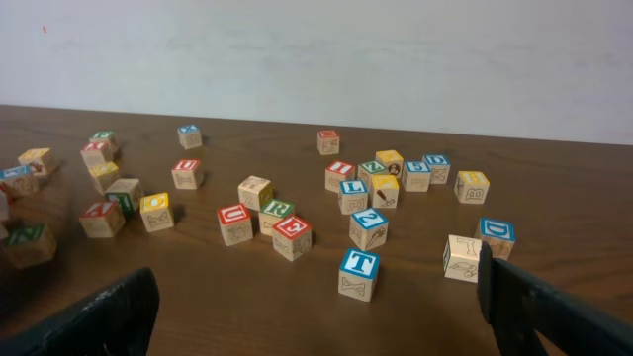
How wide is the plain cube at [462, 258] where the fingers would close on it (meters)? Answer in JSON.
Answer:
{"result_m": 0.031}
